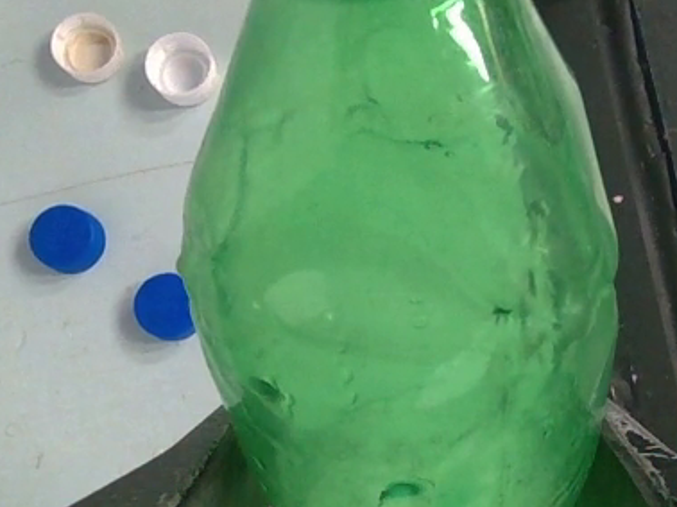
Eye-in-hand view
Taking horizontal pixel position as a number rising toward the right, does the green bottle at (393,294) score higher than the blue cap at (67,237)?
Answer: yes
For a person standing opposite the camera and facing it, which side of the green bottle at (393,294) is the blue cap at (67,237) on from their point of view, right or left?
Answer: right
